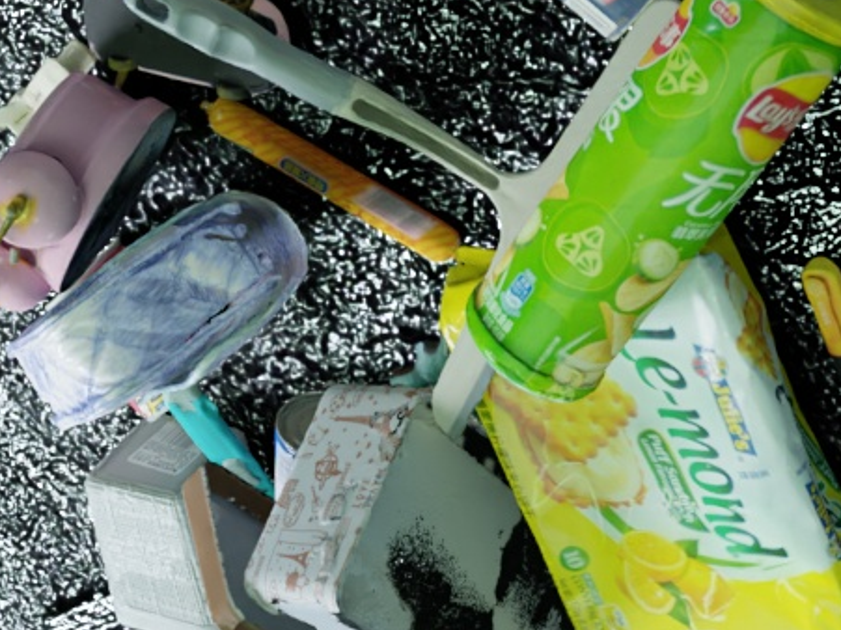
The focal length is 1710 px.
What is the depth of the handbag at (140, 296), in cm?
89.0
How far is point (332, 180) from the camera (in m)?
0.894
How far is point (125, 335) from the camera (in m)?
0.985
